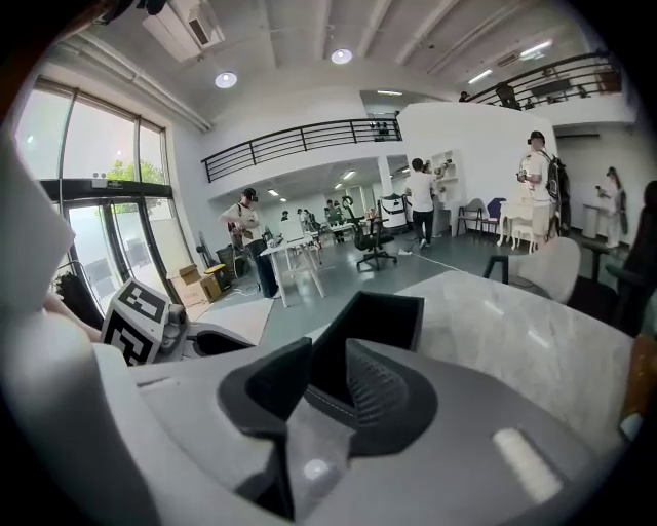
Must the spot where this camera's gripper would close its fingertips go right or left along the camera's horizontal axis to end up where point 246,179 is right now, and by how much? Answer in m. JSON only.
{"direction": "left", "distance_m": 2.327}

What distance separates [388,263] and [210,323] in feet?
9.561

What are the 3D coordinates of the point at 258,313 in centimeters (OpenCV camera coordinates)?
(-93.9, 69.2, 188.8)

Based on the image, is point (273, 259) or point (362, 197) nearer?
point (273, 259)

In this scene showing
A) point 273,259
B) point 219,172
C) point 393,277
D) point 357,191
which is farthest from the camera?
point 357,191

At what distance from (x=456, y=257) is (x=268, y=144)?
17.353 feet

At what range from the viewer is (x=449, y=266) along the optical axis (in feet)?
6.065

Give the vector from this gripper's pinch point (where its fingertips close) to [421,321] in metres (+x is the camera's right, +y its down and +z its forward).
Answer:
(0.145, 0.036, 0.098)

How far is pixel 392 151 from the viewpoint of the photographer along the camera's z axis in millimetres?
4063

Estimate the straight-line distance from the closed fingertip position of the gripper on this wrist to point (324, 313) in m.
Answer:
1.622

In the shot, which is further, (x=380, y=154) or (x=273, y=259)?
(x=380, y=154)

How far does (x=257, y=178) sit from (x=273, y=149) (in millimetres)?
992

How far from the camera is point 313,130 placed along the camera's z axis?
3.763 meters

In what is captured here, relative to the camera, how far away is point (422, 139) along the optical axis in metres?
3.132

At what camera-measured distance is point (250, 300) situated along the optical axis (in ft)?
7.670

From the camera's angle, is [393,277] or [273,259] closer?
[273,259]

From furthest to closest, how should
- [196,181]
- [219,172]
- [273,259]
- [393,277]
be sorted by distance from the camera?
[219,172] > [196,181] > [393,277] > [273,259]

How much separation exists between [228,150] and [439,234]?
6192 millimetres

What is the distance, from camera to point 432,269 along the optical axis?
6.249 ft

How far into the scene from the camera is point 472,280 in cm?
37.2

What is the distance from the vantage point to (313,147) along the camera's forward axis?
154.37 inches

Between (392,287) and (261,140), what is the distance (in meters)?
5.082

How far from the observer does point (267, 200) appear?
19.180 feet

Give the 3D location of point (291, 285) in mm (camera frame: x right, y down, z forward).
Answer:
(-648, 400, 2569)

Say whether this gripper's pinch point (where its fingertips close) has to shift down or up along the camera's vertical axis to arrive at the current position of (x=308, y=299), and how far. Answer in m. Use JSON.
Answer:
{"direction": "down", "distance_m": 0.451}

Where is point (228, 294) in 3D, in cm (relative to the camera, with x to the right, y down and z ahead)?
(-205.0, 66.8, 279.8)

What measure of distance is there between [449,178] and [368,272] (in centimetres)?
305.0
